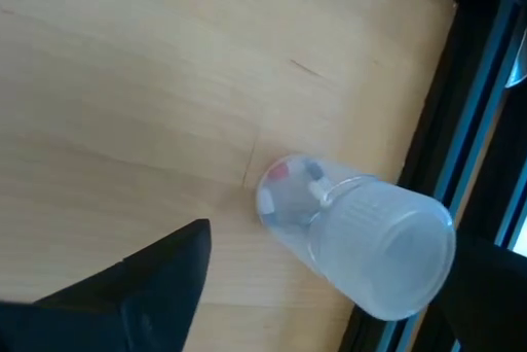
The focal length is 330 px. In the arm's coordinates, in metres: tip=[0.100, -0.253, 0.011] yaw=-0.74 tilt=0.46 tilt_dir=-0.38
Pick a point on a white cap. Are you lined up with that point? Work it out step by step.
White cap: pixel (362, 242)
Where the gripper would land: (311, 238)
Offset right in the picture ≈ -0.002 m
Offset up in the picture ≈ 0.009 m
Picture right, in the arm's axes = (cos(yaw), sin(yaw)) = (cos(-0.74), sin(-0.74)) = (0.738, -0.674)
Picture up, in the arm's axes = (-sin(yaw), cos(yaw)) = (0.674, 0.738)
Move = offset right × picture right + offset up × picture up = -0.002 × (0.738, -0.674) + 0.009 × (0.674, 0.738) = (0.005, 0.008) m
Target = tip + move = (0.100, -0.253) + (0.005, 0.008) = (0.105, -0.245) m
Length of the move = √(0.005² + 0.008²) = 0.009 m
Lined up (within 0.02 m)? 0.009 < 0.02, so yes
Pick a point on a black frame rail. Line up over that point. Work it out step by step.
Black frame rail: pixel (464, 135)
Where the gripper would land: (311, 238)
Offset right in the picture ≈ 0.076 m
Offset up in the picture ≈ 0.032 m
Picture right, in the arm's axes = (cos(yaw), sin(yaw)) = (cos(-0.74), sin(-0.74)) = (0.738, -0.674)
Picture up, in the arm's axes = (-sin(yaw), cos(yaw)) = (0.674, 0.738)
Move = offset right × picture right + offset up × picture up = 0.076 × (0.738, -0.674) + 0.032 × (0.674, 0.738) = (0.078, -0.028) m
Target = tip + move = (0.100, -0.253) + (0.078, -0.028) = (0.178, -0.281) m
Length of the move = √(0.078² + (-0.028)²) = 0.083 m
Lined up before the move (within 0.02 m)? 0.083 ≥ 0.02, so no
